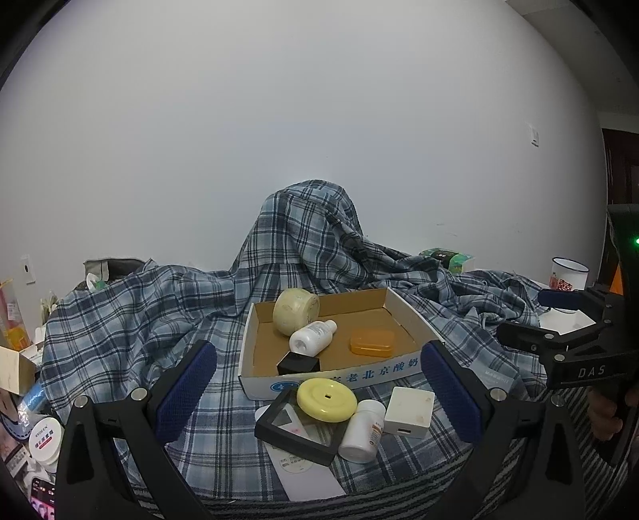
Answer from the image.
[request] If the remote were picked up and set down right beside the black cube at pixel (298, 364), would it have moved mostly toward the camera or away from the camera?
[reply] Away from the camera
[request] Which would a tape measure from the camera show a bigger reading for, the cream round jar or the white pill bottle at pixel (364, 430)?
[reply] The cream round jar
